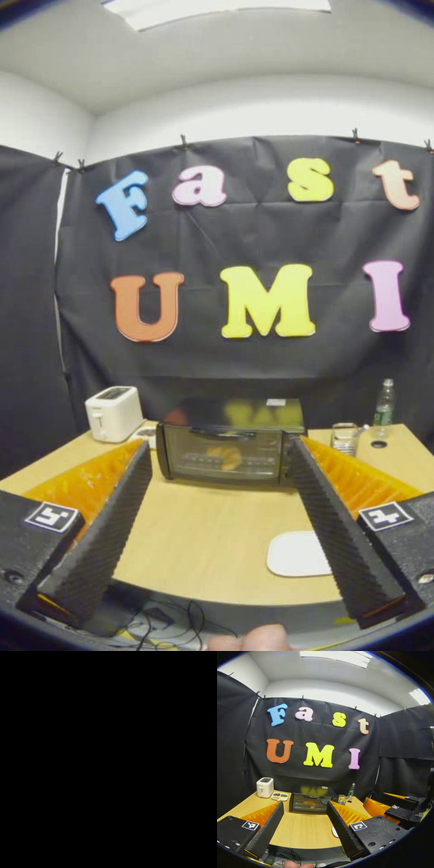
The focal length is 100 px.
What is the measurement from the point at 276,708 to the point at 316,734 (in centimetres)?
65.0

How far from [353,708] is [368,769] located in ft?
3.138

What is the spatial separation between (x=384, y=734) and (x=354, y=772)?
0.710 meters

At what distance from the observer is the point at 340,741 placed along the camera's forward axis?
111.6cm

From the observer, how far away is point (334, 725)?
1.102 meters

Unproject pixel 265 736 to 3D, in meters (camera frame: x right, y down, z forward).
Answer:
(-0.672, -0.311, 0.916)

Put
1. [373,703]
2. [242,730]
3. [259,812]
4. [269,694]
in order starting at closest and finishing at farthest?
[259,812]
[242,730]
[269,694]
[373,703]

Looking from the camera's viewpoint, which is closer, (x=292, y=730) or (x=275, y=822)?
(x=275, y=822)

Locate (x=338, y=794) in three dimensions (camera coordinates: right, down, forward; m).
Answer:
(0.173, 0.475, 1.101)

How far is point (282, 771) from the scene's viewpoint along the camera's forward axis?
97.0cm

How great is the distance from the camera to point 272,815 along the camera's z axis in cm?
8.2

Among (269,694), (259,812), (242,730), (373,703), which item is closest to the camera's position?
(259,812)

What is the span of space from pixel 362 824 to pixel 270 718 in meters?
1.286

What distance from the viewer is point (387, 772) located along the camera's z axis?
0.999m

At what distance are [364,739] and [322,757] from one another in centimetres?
59.4

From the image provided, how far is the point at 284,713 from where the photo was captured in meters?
0.985

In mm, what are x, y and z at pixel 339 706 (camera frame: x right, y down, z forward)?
(224, -816, 1115)

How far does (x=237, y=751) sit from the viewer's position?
2.197 ft

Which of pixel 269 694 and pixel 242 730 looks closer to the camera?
pixel 242 730

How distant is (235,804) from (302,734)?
123.4 cm

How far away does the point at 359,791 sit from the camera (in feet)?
3.613

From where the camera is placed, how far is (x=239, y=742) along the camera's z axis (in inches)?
27.00
